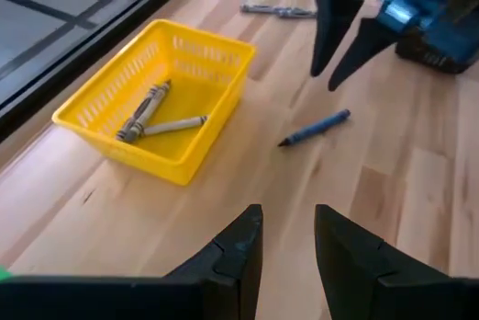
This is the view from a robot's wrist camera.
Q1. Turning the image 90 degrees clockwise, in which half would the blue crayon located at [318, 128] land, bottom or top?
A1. bottom

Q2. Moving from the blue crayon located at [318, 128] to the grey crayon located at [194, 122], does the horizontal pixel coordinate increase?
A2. no

